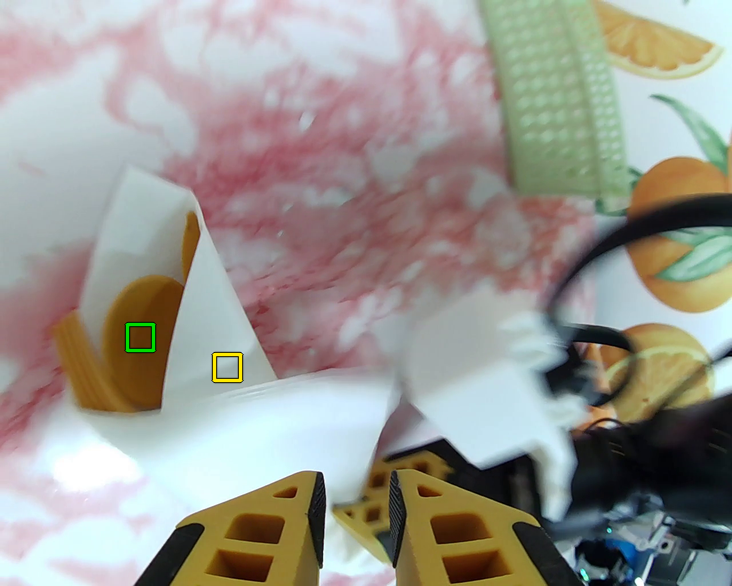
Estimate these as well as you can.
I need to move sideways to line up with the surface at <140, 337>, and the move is 66 millimetres to the left.
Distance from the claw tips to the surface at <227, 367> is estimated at 62 millimetres.
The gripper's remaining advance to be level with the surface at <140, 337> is 37 millimetres.
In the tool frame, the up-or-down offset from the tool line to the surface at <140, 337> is 17 millimetres up.
